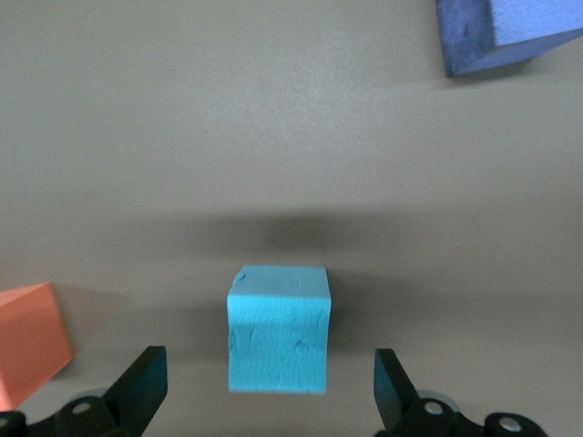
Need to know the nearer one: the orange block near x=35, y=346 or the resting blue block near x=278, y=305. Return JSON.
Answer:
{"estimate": "resting blue block"}
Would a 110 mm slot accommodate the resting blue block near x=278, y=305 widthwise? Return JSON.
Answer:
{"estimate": true}
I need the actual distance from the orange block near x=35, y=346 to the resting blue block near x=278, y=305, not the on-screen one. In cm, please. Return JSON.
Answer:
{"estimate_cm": 17.3}
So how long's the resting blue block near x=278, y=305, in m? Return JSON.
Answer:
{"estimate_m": 0.079}
